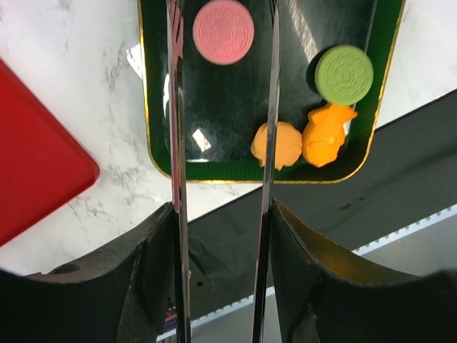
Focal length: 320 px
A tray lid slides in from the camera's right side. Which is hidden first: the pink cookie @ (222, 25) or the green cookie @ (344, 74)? the green cookie
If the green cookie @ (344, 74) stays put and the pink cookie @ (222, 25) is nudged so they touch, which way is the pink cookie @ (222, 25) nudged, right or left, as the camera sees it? right
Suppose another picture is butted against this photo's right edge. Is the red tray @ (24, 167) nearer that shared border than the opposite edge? no
